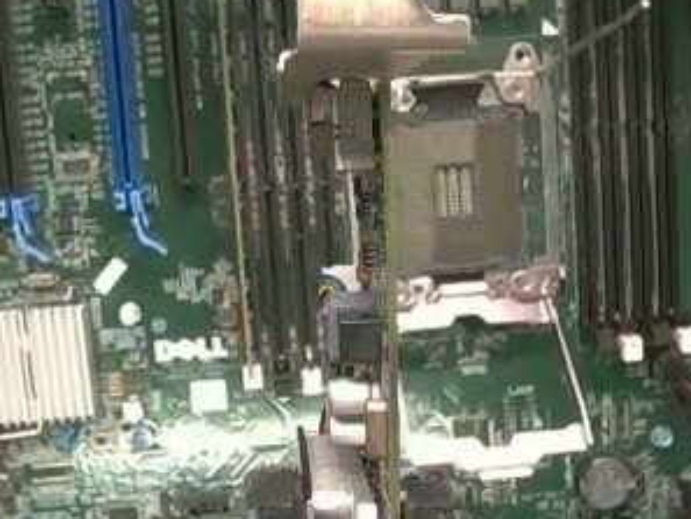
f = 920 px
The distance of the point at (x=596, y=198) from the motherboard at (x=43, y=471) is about 22.6 centimetres.
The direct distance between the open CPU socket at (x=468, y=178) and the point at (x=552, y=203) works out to 3.2 centimetres.
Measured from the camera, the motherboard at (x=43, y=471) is 33.4 centimetres away.
